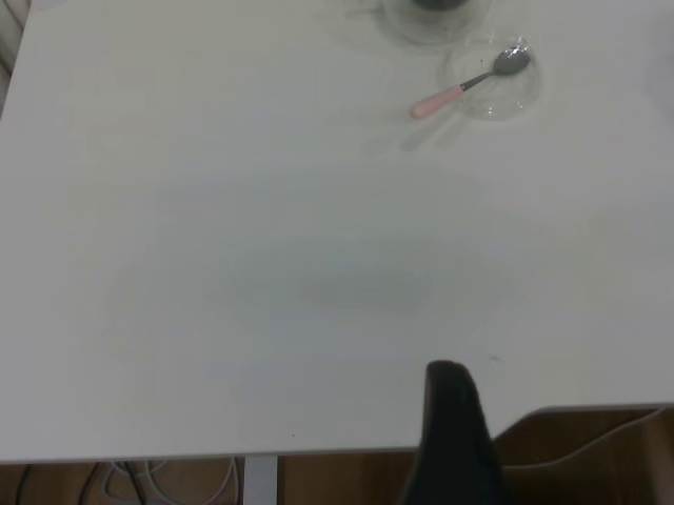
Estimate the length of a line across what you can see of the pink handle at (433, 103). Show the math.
Physical span ≈ 5.2 cm
Edge pixels: (411, 115), (463, 89)
Span in pixels = √((463 − 411)² + (115 − 89)²) = 58 px
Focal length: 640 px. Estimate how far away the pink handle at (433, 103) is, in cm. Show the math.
Distance = focal length × physical span ÷ span in pixels = 640 × 5.2 ÷ 58 = 57.4 cm
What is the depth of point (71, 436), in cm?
45.6
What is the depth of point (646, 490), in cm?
115.3
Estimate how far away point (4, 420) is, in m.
0.46
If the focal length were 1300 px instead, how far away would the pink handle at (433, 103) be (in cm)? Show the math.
Distance = focal length × physical span ÷ span in pixels = 1300 × 5.2 ÷ 58 = 116.6 cm
